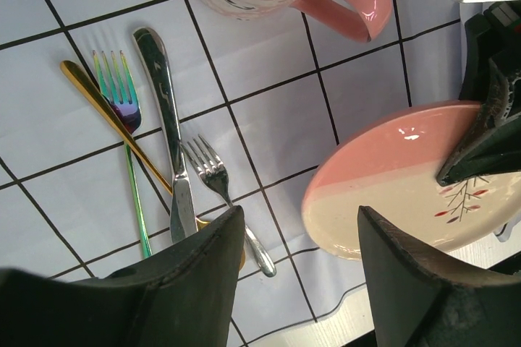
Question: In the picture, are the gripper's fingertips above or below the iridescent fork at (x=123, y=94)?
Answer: below

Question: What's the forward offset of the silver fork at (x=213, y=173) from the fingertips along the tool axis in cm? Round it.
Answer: around 9 centimeters

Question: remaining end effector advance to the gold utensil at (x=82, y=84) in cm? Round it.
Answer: around 10 centimeters

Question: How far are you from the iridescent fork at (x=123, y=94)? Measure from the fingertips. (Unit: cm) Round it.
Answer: around 17 centimeters

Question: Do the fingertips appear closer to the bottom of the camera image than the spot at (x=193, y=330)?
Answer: nope

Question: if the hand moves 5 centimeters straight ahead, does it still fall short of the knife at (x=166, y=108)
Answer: yep

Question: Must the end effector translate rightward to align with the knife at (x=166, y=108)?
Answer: nope

